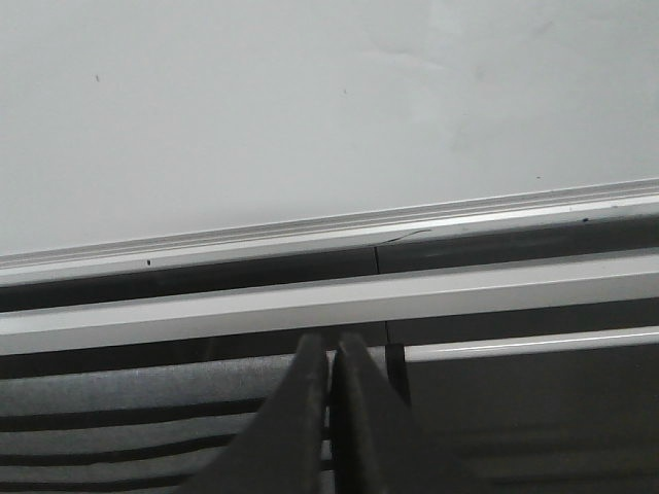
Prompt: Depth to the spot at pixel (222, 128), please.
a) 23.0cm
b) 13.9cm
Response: a

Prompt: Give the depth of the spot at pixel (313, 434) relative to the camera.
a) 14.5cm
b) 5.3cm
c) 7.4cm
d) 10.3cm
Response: c

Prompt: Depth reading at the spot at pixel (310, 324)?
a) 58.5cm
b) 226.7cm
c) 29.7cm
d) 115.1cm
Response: c

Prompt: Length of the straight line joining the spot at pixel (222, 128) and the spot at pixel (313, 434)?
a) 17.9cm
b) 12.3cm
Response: a

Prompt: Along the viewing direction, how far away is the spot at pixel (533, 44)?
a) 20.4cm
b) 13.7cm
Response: a

